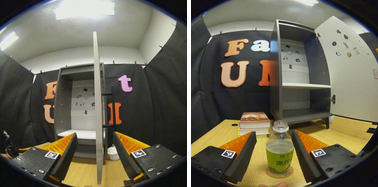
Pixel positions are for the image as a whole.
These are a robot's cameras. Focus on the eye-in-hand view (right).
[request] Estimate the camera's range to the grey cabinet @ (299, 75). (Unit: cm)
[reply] 70.1 centimeters
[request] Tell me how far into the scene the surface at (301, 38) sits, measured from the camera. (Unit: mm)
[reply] 647 millimeters
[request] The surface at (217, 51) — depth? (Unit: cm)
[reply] 61.0 centimeters
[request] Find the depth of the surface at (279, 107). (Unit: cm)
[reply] 39.0 centimeters
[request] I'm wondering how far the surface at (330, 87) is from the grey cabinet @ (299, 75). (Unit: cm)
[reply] 30.7 centimeters
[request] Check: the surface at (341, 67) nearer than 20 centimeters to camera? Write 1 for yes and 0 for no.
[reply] 0
